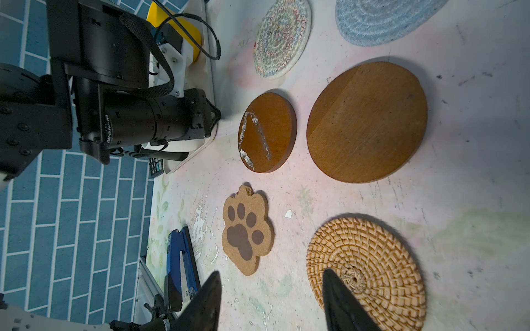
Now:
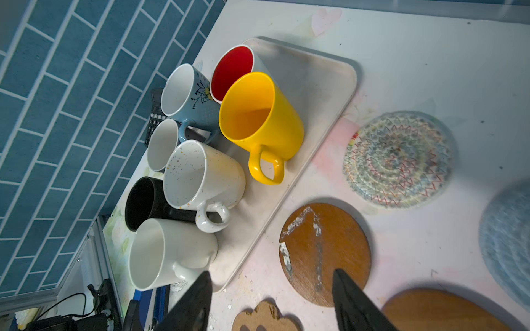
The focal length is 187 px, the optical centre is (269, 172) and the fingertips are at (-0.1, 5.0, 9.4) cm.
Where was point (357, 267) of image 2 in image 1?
[283, 119]
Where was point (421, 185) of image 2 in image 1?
[297, 34]
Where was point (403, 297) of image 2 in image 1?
[314, 108]
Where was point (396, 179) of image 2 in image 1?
[284, 45]
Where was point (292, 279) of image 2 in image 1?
[254, 167]
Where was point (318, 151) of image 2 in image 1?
[242, 76]
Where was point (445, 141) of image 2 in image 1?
out of view
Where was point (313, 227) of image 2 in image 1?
[252, 122]
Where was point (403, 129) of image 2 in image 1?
[276, 14]
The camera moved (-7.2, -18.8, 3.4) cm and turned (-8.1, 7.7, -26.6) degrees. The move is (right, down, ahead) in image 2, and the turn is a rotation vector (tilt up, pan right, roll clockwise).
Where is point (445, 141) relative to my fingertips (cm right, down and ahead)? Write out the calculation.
Match in image 1: out of view, so can't triangulate
Depth: about 19.2 cm
Right of the camera = (x - centre x) * depth / focal length = (445 - 269) * 19.2 / 187 = 18.1 cm
Down from the camera = (y - centre y) * depth / focal length = (141 - 172) * 19.2 / 187 = -3.2 cm
From the fingertips = (right, down, depth) - fingertips = (18.1, -3.2, 19.2) - (-0.1, 5.0, 9.4) = (18.2, -8.2, 9.8) cm
Is that point where the fingertips would close? no
